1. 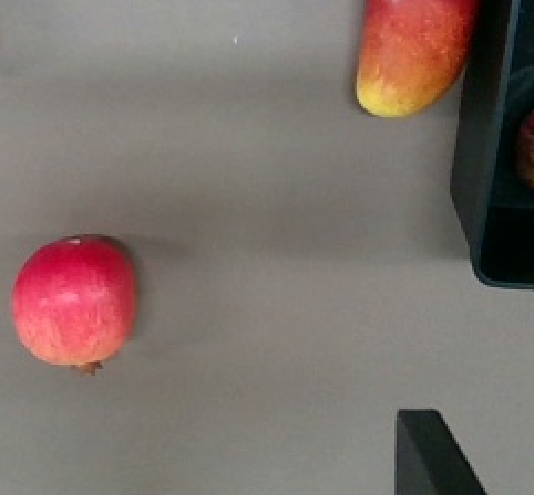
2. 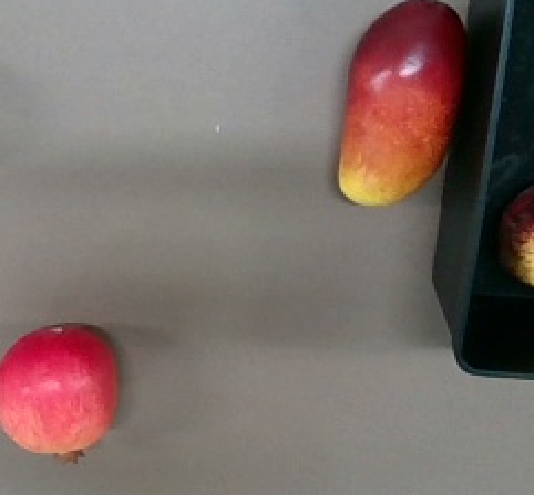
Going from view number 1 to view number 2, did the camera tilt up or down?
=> up
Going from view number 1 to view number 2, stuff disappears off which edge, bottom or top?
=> bottom
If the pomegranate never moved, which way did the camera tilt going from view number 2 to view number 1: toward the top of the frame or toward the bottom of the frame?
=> toward the bottom of the frame
